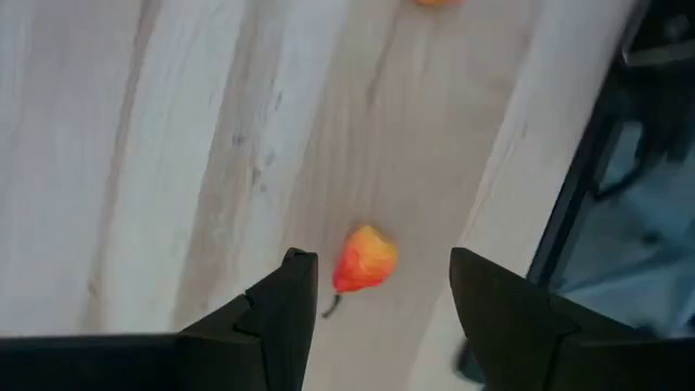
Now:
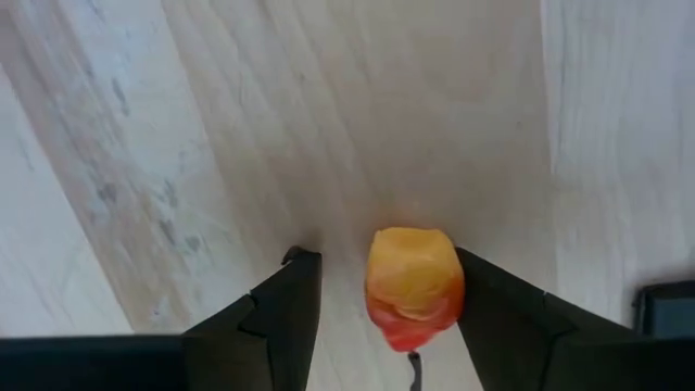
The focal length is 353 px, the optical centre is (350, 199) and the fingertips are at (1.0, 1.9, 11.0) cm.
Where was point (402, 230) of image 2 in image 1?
[371, 235]
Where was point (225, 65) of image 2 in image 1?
[337, 111]
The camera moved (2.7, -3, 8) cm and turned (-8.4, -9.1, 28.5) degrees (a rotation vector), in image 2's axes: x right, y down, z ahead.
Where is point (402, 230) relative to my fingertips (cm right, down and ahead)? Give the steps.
Same point in image 1: (371, 235)
Lens distortion: small
Without the rotation = (371, 235) rotated by (8.4, 9.1, -28.5) degrees = (428, 157)
Disparity in y = 157 − 230 = -73 px
Pixels from centre = 157 − 199 = -42 px
Depth = (focal length × move down − pixels from centre × move ahead) ÷ disparity = (353 × (-3) − (-42) × 8) ÷ (-73) = (-1059 − (-336)) ÷ (-73) = -723 ÷ (-73) = 9.9 cm
Right of the camera = (x − centre x) × depth ÷ focal length = (402 − 350) × 9.9 ÷ 353 = 1.5 cm
Down from the camera = (y − centre y) × depth ÷ focal length = (230 − 199) × 9.9 ÷ 353 = 0.9 cm
Offset = (right, down, depth) − fingertips = (1.5, 0.9, 9.9) − (1.0, 1.9, 11.0) = (0.5, -1.0, -1.1) cm
Between the fingers? maybe
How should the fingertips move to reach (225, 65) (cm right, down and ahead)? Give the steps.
Same point in image 1: (337, 111)
Lens distortion: small
Without the rotation = (337, 111) rotated by (8.4, 9.1, -28.5) degrees = (336, 60)
Disparity in x = 336 − 225 = 111 px
Pixels from centre = 336 − 350 = -14 px
Depth = (focal length × move right − pixels from centre × move ahead) ÷ disparity = (353 × 2.7 − (-14) × 8) ÷ 111 = (953.1 − (-112)) ÷ 111 = 1065.1 ÷ 111 = 9.6 cm
Right of the camera = (x − centre x) × depth ÷ focal length = (225 − 350) × 9.6 ÷ 353 = -3.4 cm
Down from the camera = (y − centre y) × depth ÷ focal length = (65 − 199) × 9.6 ÷ 353 = -3.6 cm
Offset = (right, down, depth) − fingertips = (-3.4, -3.6, 9.6) − (1.0, 1.9, 11.0) = (-4.4, -5.5, -1.4) cm
Between the fingers? no
